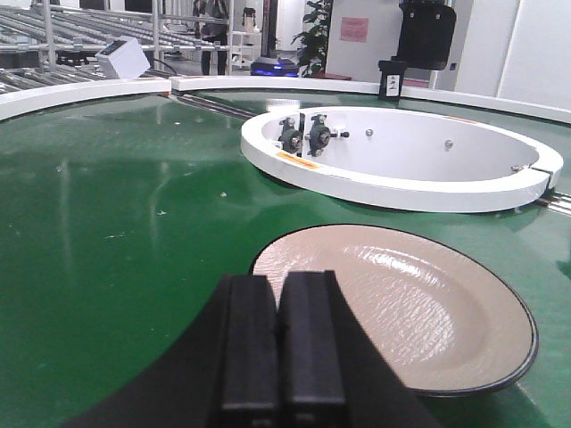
line length the spot at pixel (44,401) to the spot at pixel (108,163) (mm):
475
depth to the spot at pixel (514,209) (mm):
650
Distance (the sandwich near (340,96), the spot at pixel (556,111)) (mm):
No sandwich in view
